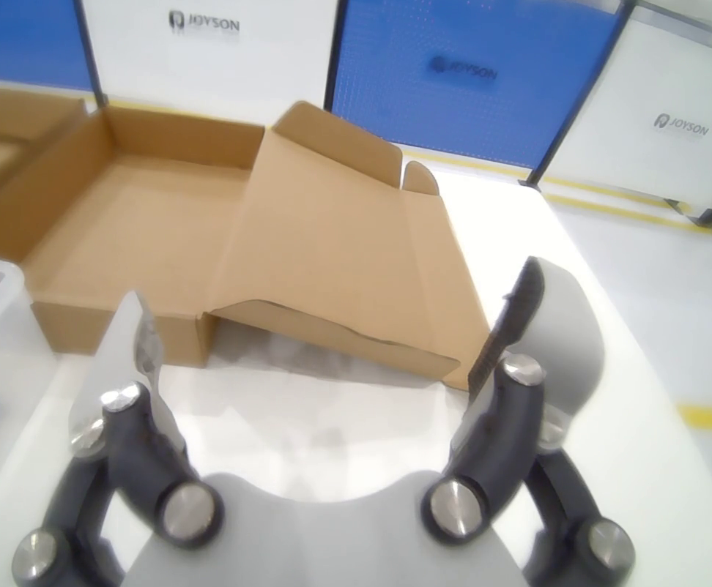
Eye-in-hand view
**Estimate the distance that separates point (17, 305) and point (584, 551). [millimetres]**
284 mm

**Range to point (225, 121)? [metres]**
0.437 m

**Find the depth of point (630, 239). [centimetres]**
241.1 cm

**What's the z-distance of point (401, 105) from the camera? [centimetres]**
216.3 cm

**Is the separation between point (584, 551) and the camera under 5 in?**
Yes

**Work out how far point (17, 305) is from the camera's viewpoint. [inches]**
7.7 in

